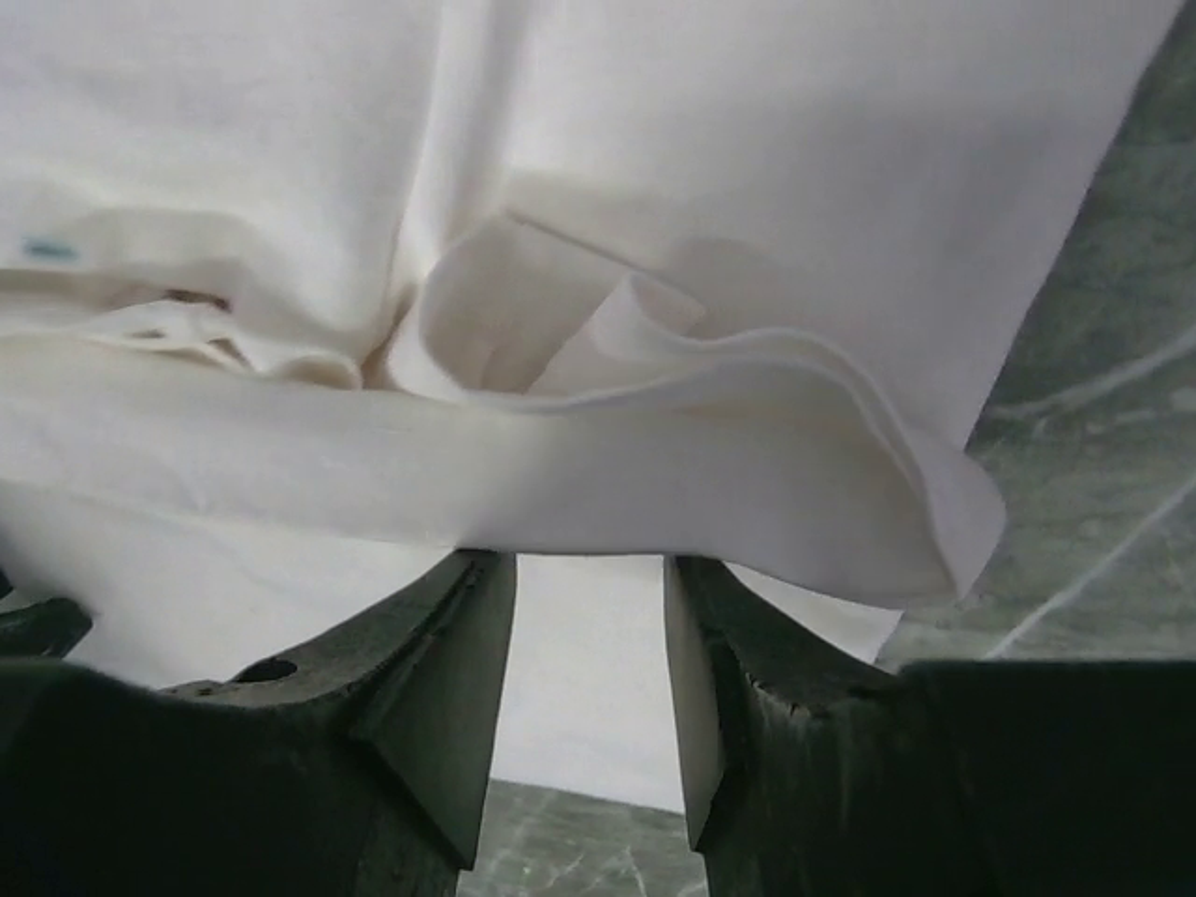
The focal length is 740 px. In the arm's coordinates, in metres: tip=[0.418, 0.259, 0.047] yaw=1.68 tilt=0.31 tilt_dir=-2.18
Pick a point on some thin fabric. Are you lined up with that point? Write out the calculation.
Thin fabric: pixel (380, 284)
Where the gripper would land: (616, 458)
Error right in the picture ≈ -0.036 m
Error up in the picture ≈ 0.050 m
Picture right, in the arm's axes = (cos(yaw), sin(yaw)) = (cos(1.68), sin(1.68)) = (-0.109, 0.994)
Picture up, in the arm's axes = (-sin(yaw), cos(yaw)) = (-0.994, -0.109)
Move = error right × picture right + error up × picture up = -0.036 × (-0.109, 0.994) + 0.050 × (-0.994, -0.109) = (-0.046, -0.041) m
Target = tip + move = (0.418, 0.259) + (-0.046, -0.041) = (0.372, 0.218) m
Length of the move = √((-0.046)² + (-0.041)²) = 0.062 m
Lined up (within 0.02 m)? 0.062 ≥ 0.02, so no
